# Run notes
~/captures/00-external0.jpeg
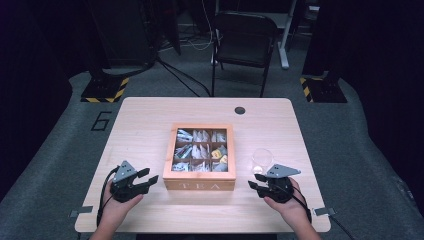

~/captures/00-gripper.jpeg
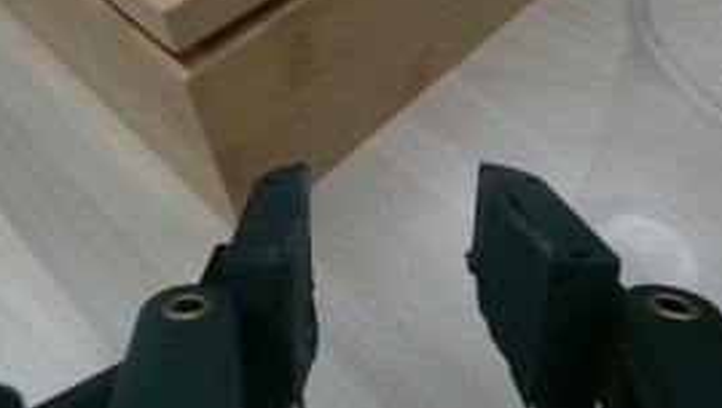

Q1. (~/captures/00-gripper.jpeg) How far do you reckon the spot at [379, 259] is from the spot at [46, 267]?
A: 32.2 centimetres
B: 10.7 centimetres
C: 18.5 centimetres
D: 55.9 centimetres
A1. B

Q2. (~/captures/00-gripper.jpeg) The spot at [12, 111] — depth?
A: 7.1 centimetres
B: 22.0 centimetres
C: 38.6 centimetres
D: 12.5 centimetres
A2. B

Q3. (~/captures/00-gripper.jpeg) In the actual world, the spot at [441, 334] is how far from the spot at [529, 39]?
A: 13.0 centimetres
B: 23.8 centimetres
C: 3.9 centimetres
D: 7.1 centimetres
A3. A

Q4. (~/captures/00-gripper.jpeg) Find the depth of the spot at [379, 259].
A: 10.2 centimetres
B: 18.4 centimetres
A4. B

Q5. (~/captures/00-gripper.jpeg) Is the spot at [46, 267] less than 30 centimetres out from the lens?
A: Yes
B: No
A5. A

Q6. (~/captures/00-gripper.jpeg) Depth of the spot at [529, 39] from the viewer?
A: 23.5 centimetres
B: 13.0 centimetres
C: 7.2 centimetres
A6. A

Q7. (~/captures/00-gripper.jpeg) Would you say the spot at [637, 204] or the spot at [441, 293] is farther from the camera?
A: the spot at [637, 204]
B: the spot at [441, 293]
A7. B

